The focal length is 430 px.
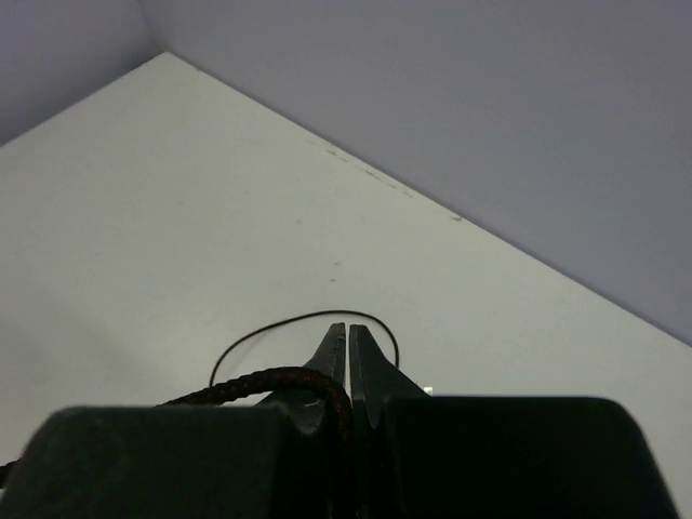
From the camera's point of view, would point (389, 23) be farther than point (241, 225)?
No

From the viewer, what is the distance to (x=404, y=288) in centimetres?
57.9

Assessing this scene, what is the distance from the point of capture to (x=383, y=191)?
66.5 centimetres

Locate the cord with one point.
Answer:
(270,377)

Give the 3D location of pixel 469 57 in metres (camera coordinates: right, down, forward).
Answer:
(0.131, -0.227, 0.468)

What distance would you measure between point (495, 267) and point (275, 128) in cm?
42.8

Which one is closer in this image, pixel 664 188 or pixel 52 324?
pixel 664 188

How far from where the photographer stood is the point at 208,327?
1.748ft

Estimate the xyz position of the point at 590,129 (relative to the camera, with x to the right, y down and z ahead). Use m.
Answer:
(0.251, -0.140, 0.442)

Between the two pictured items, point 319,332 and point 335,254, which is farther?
point 335,254

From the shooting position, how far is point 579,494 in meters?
0.03

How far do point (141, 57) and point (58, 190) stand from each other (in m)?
0.36

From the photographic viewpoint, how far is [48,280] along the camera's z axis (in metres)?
0.55

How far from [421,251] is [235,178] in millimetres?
307

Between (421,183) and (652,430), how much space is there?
17.19 inches

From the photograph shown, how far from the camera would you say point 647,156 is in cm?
42.6

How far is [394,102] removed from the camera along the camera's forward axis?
0.58 meters

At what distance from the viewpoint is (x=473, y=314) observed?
0.56m
